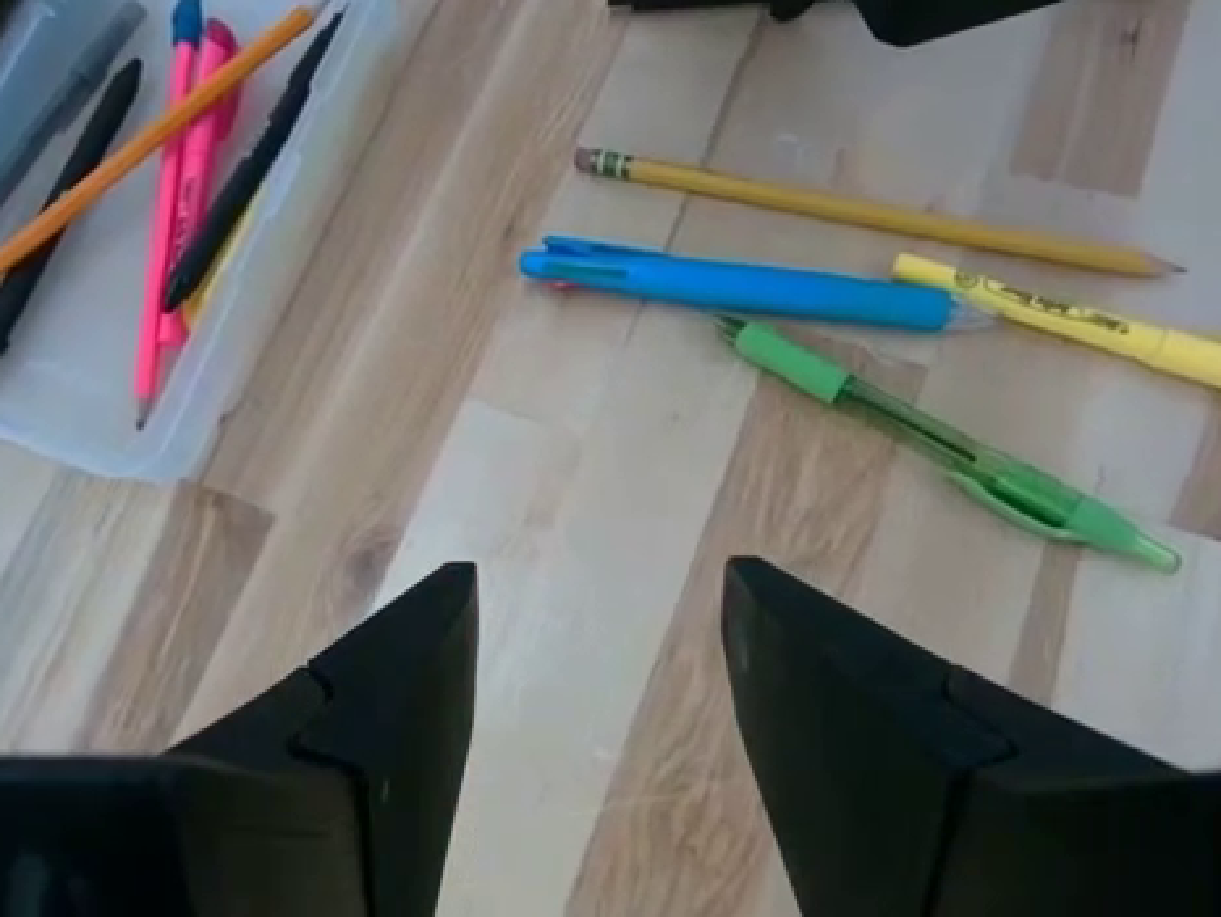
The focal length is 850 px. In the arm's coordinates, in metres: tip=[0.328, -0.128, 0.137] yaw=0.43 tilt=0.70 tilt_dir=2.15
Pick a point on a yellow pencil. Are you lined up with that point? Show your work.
Yellow pencil: at (876, 210)
Going straight down, the gripper lands at: (628, 686)
Error right in the image ≈ 0.086 m
Error up in the image ≈ 0.144 m
Image right, in the arm's axes = (cos(yaw), sin(yaw)) = (cos(0.43), sin(0.43)) = (0.909, 0.417)
Image up, in the arm's axes = (-sin(yaw), cos(yaw)) = (-0.417, 0.909)
Move = error right * image right + error up * image up = 0.086 * (0.909, 0.417) + 0.144 * (-0.417, 0.909) = (0.018, 0.167) m
Goal = tip + move = (0.328, -0.128) + (0.018, 0.167) = (0.346, 0.039) m
Length of the move = sqrt(0.018^2 + 0.167^2) = 0.168 m
Lined up (within 0.02 m)? 0.168 >= 0.02, so no
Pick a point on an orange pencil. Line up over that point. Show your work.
Orange pencil: at (132, 153)
Going straight down, the gripper lands at: (628, 686)
Error right in the image ≈ -0.173 m
Error up in the image ≈ 0.192 m
Image right, in the arm's axes = (cos(yaw), sin(yaw)) = (cos(0.43), sin(0.43)) = (0.909, 0.417)
Image up, in the arm's axes = (-sin(yaw), cos(yaw)) = (-0.417, 0.909)
Move = error right * image right + error up * image up = -0.173 * (0.909, 0.417) + 0.192 * (-0.417, 0.909) = (-0.237, 0.102) m
Goal = tip + move = (0.328, -0.128) + (-0.237, 0.102) = (0.091, -0.026) m
Length of the move = sqrt((-0.237)^2 + 0.102^2) = 0.258 m
Lined up to begin with (within 0.02 m)? 0.258 >= 0.02, so no
